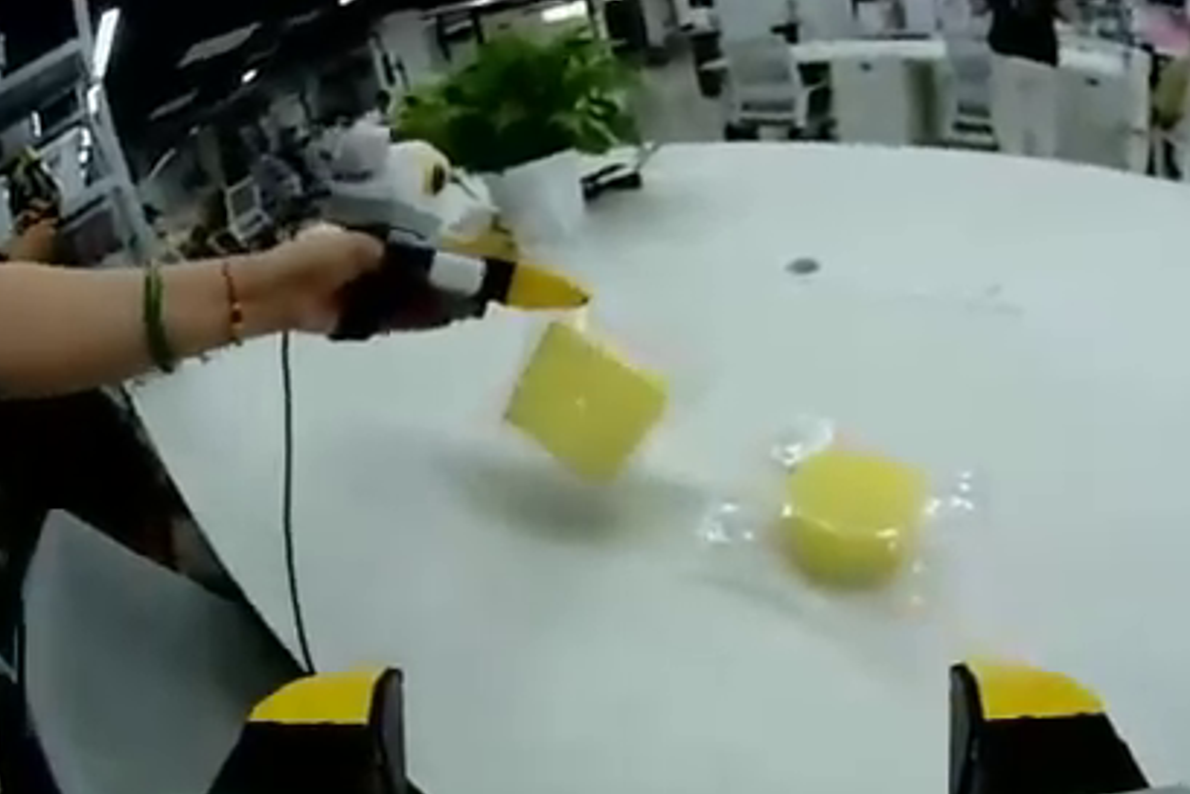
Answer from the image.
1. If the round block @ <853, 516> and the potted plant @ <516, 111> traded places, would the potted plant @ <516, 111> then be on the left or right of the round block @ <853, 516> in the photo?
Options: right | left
right
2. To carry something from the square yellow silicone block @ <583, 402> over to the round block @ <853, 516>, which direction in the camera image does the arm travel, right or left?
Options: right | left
right
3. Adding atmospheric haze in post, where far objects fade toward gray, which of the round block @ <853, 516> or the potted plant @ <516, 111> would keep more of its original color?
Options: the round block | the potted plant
the round block
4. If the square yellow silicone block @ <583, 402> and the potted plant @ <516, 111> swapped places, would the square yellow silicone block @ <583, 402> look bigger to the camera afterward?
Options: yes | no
no
